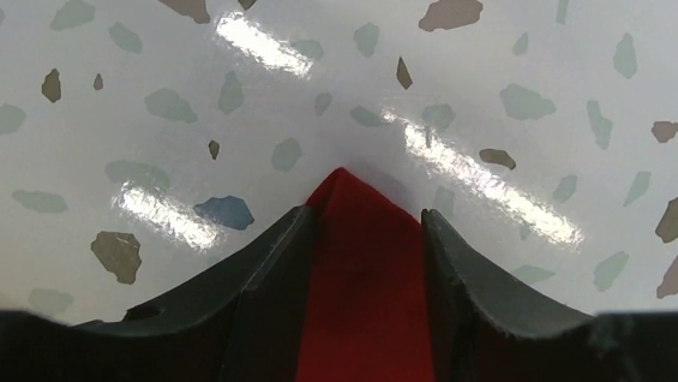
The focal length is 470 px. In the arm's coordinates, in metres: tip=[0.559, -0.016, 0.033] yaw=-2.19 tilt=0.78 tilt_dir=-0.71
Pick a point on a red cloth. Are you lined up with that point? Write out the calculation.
Red cloth: at (364, 374)
Spot straight below the gripper: (364, 209)
Gap right in the picture ≈ 0.000 m
Gap up in the picture ≈ -0.060 m
Picture right, in the arm's axes = (cos(yaw), sin(yaw)) = (cos(-2.19), sin(-2.19)) = (-0.580, -0.814)
Picture up, in the arm's axes = (-sin(yaw), cos(yaw)) = (0.814, -0.580)
Move = gap right × picture right + gap up × picture up = 0.000 × (-0.580, -0.814) + (-0.060) × (0.814, -0.580) = (-0.049, 0.035) m
Goal = tip + move = (0.559, -0.016) + (-0.049, 0.035) = (0.510, 0.019) m
Distance to move = √((-0.049)² + 0.035²) = 0.060 m
Lined up (within 0.02 m)? 0.060 ≥ 0.02, so no
